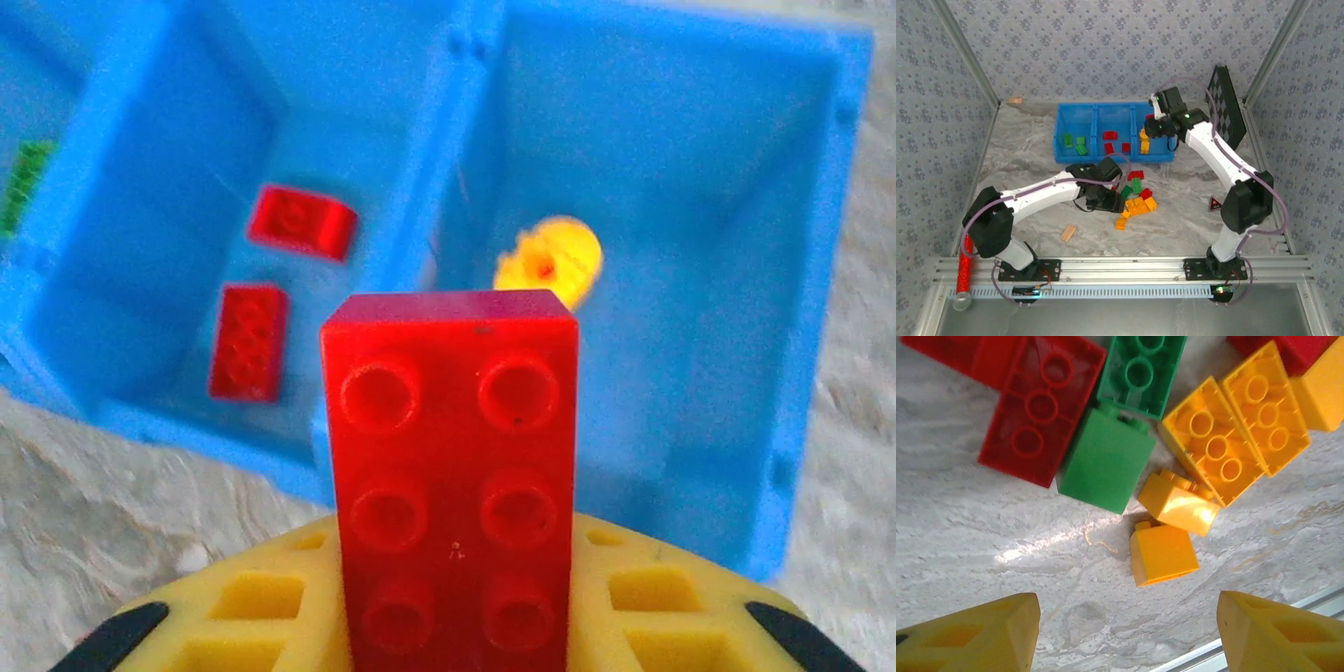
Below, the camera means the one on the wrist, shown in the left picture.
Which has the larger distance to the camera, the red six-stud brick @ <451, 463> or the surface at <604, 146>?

the surface at <604, 146>

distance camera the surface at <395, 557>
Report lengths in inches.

2.7 inches

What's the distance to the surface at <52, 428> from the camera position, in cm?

33.1 centimetres

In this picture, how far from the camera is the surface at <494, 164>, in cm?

28.5 centimetres

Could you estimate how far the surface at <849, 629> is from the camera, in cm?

25.9 centimetres

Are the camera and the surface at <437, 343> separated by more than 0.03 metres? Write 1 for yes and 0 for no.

1

